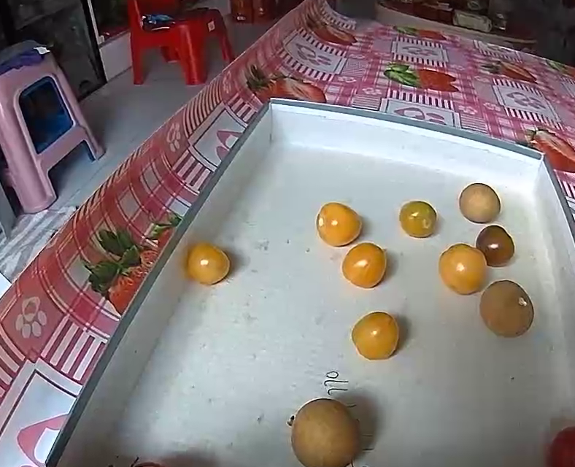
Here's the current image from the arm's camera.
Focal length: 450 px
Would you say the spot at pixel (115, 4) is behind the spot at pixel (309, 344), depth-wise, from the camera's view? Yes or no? Yes
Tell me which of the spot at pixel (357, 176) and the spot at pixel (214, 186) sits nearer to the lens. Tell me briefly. Looks like the spot at pixel (214, 186).
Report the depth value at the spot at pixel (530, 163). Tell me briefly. 11.8 inches or so.
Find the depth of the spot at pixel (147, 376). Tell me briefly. Around 7.3 inches.
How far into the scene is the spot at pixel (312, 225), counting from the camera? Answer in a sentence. It's roughly 10.4 inches from the lens.
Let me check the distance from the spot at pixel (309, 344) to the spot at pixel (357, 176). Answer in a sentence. I'd say 5.8 inches.
